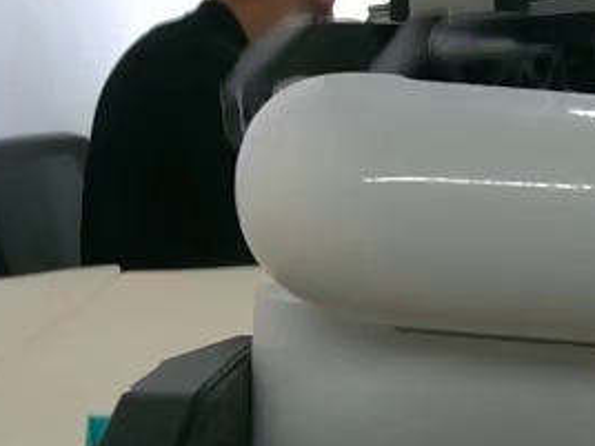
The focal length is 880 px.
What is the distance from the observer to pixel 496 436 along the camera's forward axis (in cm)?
8.1

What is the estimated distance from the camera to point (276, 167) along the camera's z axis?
0.267ft

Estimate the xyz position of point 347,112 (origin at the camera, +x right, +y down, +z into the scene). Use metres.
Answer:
(0.005, -0.010, 0.082)

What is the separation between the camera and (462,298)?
0.077 m

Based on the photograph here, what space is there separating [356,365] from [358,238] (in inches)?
0.55

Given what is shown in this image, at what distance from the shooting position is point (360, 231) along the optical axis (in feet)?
0.253

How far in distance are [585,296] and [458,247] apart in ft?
0.039

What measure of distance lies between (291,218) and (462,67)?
0.114 m

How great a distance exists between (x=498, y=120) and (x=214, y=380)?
0.118 ft

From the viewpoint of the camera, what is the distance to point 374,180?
7.7 centimetres

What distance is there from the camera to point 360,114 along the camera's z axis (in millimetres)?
82

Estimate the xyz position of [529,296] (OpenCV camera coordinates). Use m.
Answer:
(0.020, 0.006, 0.075)

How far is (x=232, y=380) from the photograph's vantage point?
87 millimetres

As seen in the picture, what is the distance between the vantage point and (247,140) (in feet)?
0.286

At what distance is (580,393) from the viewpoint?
0.079 m

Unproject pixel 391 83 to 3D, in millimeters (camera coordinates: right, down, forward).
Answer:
(9, -13, 86)
